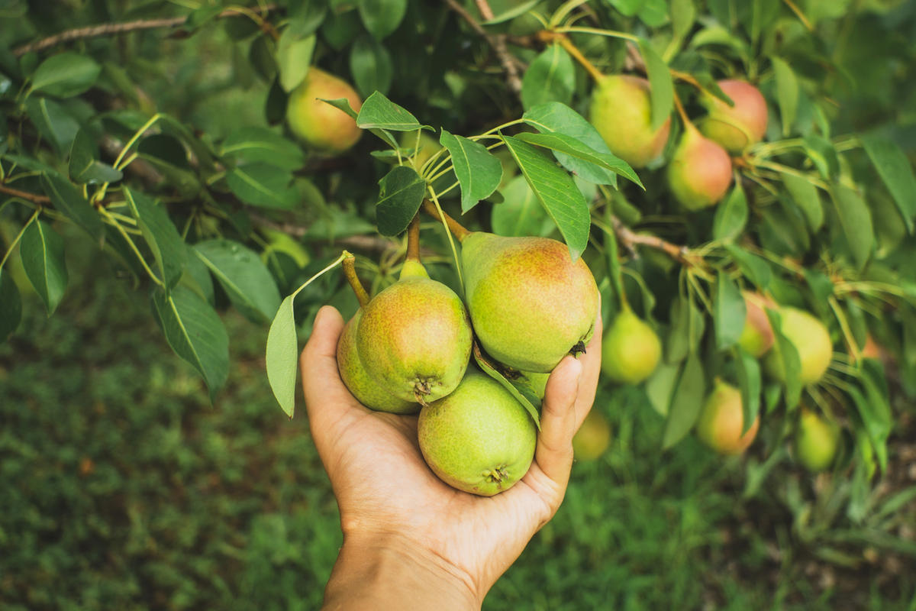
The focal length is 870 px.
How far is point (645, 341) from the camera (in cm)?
60.7
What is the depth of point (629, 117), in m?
0.546
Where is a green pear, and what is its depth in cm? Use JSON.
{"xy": [527, 299], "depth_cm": 40.4}
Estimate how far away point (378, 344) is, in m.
0.417
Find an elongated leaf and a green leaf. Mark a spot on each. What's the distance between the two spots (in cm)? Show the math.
Elongated leaf: at (554, 193), depth ~ 38.8 cm
Green leaf: at (582, 153), depth ~ 38.9 cm
Difference in the image plane ~ 2.2 cm
Depth difference = 38.9 - 38.8 = 0.1 cm
Total distance = sqrt(difference in the image plane**2 + depth difference**2) = sqrt(2.2**2 + 0.1**2) = 2.2 cm
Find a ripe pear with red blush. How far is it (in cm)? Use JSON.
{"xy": [627, 119], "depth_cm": 54.6}
